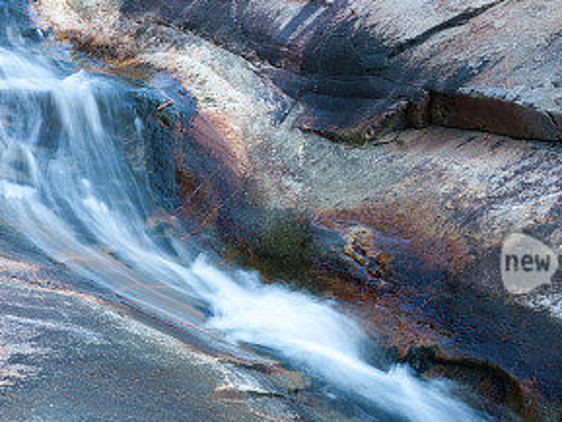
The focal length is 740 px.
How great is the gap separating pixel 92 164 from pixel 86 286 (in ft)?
6.16

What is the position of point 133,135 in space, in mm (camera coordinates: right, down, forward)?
(-1105, -551, 5397)

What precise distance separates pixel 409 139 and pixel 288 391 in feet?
6.53

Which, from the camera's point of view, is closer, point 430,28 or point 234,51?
point 430,28

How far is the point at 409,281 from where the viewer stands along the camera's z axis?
12.4 feet

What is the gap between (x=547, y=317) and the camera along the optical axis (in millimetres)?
3258

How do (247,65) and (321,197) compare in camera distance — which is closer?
(321,197)

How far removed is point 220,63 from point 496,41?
82.7 inches

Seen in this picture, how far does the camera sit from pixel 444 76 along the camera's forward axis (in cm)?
450

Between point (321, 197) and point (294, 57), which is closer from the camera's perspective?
point (321, 197)

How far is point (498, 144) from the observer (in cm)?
410

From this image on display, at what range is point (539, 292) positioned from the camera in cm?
336

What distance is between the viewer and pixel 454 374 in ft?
11.1

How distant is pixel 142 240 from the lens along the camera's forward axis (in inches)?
182

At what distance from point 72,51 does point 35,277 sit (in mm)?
4361

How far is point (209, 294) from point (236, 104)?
5.78 ft

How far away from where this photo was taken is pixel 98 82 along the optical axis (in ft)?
19.7

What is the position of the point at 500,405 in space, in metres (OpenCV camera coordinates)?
(0.88, 0.81, 3.21)

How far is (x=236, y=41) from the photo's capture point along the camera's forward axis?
5.86 metres

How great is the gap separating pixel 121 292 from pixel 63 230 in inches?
36.1

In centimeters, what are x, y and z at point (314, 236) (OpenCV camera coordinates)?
(16, 15, 423)
